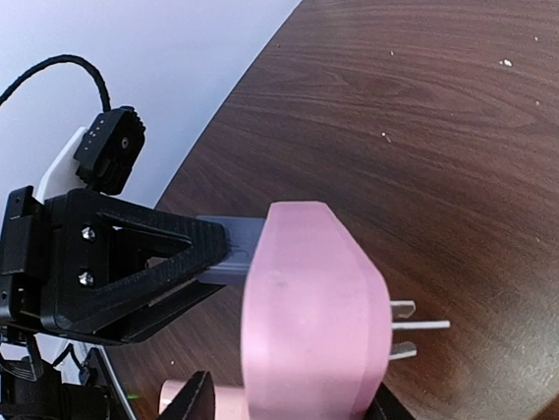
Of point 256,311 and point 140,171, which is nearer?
point 256,311

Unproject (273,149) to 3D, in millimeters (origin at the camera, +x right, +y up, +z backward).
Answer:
(-7, 68, -369)

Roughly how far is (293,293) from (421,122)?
0.259 meters

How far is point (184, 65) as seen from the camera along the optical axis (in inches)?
18.35

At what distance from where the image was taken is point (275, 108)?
39.8 cm

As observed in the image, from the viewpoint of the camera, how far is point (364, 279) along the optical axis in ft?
0.218

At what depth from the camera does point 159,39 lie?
0.431m

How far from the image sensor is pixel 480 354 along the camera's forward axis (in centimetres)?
17.5

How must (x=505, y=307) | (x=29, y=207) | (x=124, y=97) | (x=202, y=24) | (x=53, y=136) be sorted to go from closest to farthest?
(x=29, y=207) < (x=505, y=307) < (x=53, y=136) < (x=124, y=97) < (x=202, y=24)

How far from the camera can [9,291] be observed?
10.1 centimetres

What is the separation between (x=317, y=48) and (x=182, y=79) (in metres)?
0.211

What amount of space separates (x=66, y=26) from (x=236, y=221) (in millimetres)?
412

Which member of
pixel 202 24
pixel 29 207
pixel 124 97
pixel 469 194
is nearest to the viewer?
pixel 29 207

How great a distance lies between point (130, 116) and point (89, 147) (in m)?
0.033

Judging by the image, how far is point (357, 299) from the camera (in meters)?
0.063

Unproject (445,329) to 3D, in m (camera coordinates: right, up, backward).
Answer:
(0.112, -0.080, -0.196)

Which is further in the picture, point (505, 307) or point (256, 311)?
point (505, 307)

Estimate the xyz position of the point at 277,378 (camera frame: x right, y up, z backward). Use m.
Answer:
(0.000, -0.033, -0.060)

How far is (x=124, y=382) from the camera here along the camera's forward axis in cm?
36.1

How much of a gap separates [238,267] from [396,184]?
173 mm

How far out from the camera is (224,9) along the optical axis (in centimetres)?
47.6

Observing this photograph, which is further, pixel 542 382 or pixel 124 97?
pixel 124 97

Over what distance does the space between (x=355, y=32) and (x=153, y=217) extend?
358 millimetres
